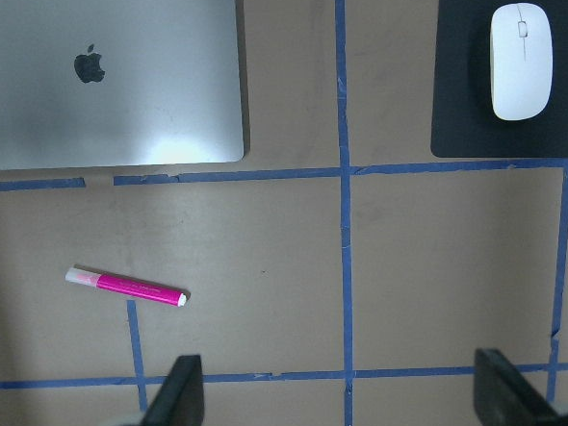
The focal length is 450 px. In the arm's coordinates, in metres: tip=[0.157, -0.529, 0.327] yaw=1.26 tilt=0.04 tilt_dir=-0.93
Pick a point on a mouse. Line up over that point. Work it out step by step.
Mouse: pixel (521, 61)
Where the gripper would land: (321, 216)
Error right in the image ≈ 0.197 m
Error up in the image ≈ 0.156 m
Image right, in the arm's axes = (cos(yaw), sin(yaw)) = (cos(1.26), sin(1.26)) = (0.306, 0.952)
Image up, in the arm's axes = (-sin(yaw), cos(yaw)) = (-0.952, 0.306)
Move = error right × image right + error up × image up = 0.197 × (0.306, 0.952) + 0.156 × (-0.952, 0.306) = (-0.088, 0.235) m
Goal = tip + move = (0.157, -0.529) + (-0.088, 0.235) = (0.069, -0.294) m
Distance to move = √((-0.088)² + 0.235²) = 0.251 m
Lined up before moving (within 0.02 m)? 0.251 ≥ 0.02, so no
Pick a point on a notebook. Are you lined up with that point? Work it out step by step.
Notebook: pixel (113, 67)
Where the gripper would land: (321, 216)
Error right in the image ≈ -0.211 m
Error up in the image ≈ 0.160 m
Image right, in the arm's axes = (cos(yaw), sin(yaw)) = (cos(1.26), sin(1.26)) = (0.306, 0.952)
Image up, in the arm's axes = (-sin(yaw), cos(yaw)) = (-0.952, 0.306)
Move = error right × image right + error up × image up = -0.211 × (0.306, 0.952) + 0.160 × (-0.952, 0.306) = (-0.217, -0.152) m
Goal = tip + move = (0.157, -0.529) + (-0.217, -0.152) = (-0.060, -0.681) m
Distance to move = √((-0.217)² + (-0.152)²) = 0.265 m
Lined up (within 0.02 m)? 0.265 ≥ 0.02, so no
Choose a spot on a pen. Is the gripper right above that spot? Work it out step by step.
Pen: pixel (127, 285)
Where the gripper would land: (321, 216)
Error right in the image ≈ -0.219 m
Error up in the image ≈ -0.074 m
Image right, in the arm's axes = (cos(yaw), sin(yaw)) = (cos(1.26), sin(1.26)) = (0.306, 0.952)
Image up, in the arm's axes = (-sin(yaw), cos(yaw)) = (-0.952, 0.306)
Move = error right × image right + error up × image up = -0.219 × (0.306, 0.952) + (-0.074) × (-0.952, 0.306) = (0.003, -0.231) m
Goal = tip + move = (0.157, -0.529) + (0.003, -0.231) = (0.160, -0.760) m
Distance to move = √(0.003² + (-0.231)²) = 0.231 m
Lined up (within 0.02 m)? 0.231 ≥ 0.02, so no
